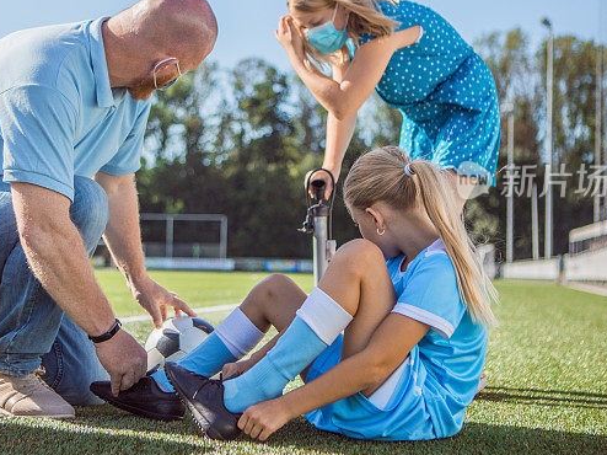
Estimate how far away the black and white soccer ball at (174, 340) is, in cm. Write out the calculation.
Endpoints: (147, 371), (213, 326)
Actual size ~ 34.8 cm
Apparent size = sqrt((213 - 147)**2 + (371 - 326)**2) = 80 px
Focal length ~ 740 px
Distance from the camera = focal length * actual size / apparent size = 740 * 34.8 / 80 = 321.9 cm
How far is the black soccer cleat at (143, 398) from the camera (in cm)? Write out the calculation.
Endpoints: (93, 382), (181, 418)
Actual size ~ 31.1 cm
Apparent size = sqrt((181 - 93)**2 + (418 - 382)**2) = 95 px
Distance from the camera = focal length * actual size / apparent size = 740 * 31.1 / 95 = 242.3 cm
